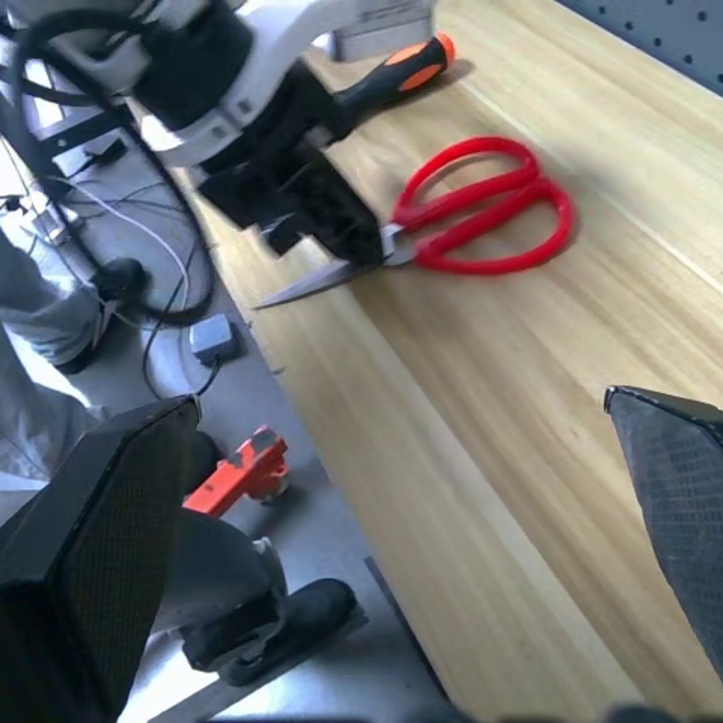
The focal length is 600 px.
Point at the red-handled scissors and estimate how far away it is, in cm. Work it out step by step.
Position in the image: (523, 187)
Edges: (395, 206), (573, 206)
Apparent size = 573 − 395 = 178 px
Actual size ≈ 9.1 cm
Distance from the camera = focal length × actual size ÷ apparent size = 600 × 9.1 ÷ 178 = 30.7 cm
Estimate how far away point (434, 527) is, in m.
0.231
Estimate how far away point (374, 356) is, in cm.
27.7
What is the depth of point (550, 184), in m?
0.306
